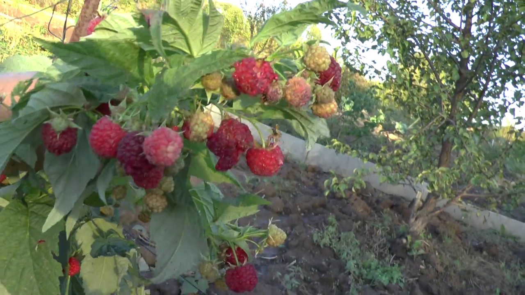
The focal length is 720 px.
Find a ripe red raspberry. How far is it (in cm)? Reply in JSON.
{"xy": [230, 138], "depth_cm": 34.9}
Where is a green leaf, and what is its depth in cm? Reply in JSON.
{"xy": [69, 173], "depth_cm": 37.2}
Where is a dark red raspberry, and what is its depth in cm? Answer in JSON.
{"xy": [253, 76], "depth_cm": 33.3}
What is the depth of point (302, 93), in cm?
33.8
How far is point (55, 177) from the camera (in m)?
0.374
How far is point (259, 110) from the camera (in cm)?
36.6
